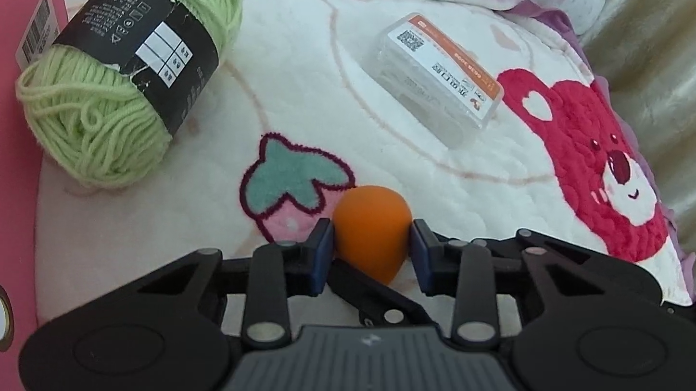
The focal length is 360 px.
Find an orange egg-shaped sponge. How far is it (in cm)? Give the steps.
Location: (372, 217)
Edges: (351, 264), (395, 192)
Apparent size = sqrt((395 - 351)^2 + (264 - 192)^2) = 84 px
Actual size ≈ 3.6 cm
Depth = focal length * actual size / apparent size = 360 * 3.6 / 84 = 15.4 cm
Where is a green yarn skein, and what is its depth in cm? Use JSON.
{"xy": [86, 111], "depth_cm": 9.4}
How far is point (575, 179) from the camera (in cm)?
25.8
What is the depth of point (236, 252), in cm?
14.9
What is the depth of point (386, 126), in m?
0.218
